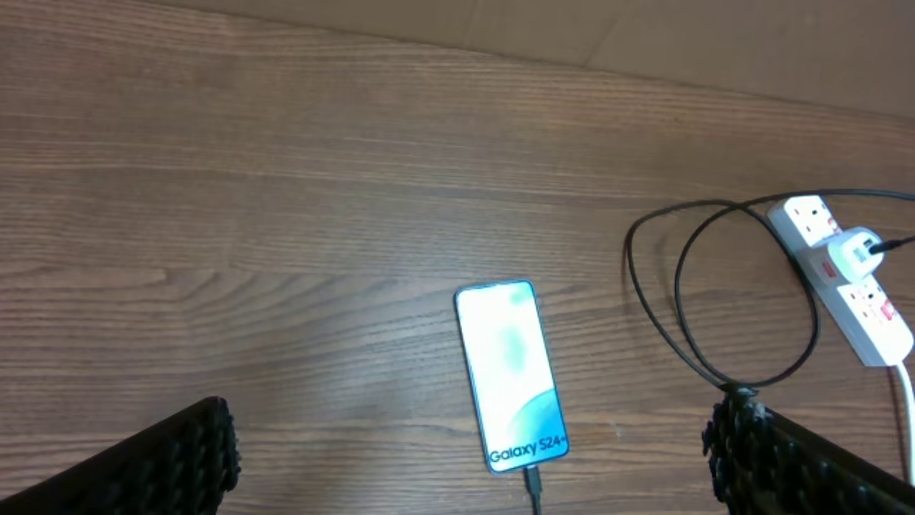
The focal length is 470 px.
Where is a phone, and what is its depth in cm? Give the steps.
Location: (516, 395)
Endpoints: (490, 283), (530, 464)
Span in pixels = √((530 - 490)² + (464 - 283)²) = 185 px
Real span ≈ 15.7 cm
Distance = focal length × real span / span in pixels = 470 × 15.7 / 185 = 39.9 cm
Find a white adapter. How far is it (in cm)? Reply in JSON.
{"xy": [837, 259], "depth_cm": 47.5}
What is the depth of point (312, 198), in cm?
41.4
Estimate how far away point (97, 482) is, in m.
0.06
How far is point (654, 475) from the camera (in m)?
0.42
